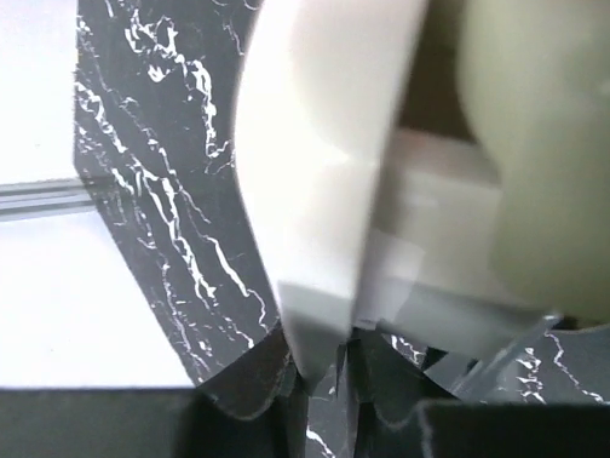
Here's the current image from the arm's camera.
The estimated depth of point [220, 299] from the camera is 35 cm.
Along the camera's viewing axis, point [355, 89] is 7 cm out.
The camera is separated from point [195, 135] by 34 cm.
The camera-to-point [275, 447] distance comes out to 6 cm.
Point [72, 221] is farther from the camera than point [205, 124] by 26 cm.
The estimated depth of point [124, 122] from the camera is 45 cm.
